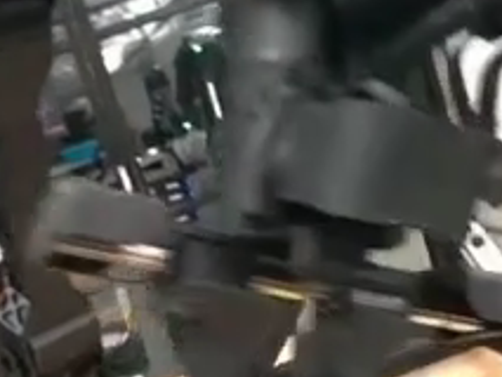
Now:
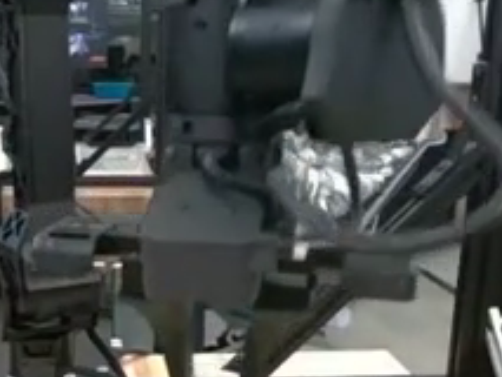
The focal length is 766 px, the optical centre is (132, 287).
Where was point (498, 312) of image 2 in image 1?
[464, 229]
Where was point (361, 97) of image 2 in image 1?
moved
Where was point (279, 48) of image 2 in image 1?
moved
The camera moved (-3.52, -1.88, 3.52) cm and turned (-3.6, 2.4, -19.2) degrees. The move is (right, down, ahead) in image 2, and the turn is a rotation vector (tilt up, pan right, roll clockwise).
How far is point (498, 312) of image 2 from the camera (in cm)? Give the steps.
Same point in image 1: (464, 229)
Lens distortion: small
Without the rotation = (464, 229) rotated by (3.6, -2.4, 19.2) degrees = (436, 288)
Disparity in x = 436 - 498 = -62 px
Pixels from centre = 436 - 132 = 304 px
Depth = (focal length · move right - pixels from centre · move ahead) / disparity = (766 · (-3.52) - 304 · 3.52) / (-62) = (-2696.32 - 1070.08) / (-62) = -3766.4 / (-62) = 60.7 cm
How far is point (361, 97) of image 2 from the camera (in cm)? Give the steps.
Same point in image 1: it moved, so can't triangulate
Estimated depth ≈ 27.5 cm
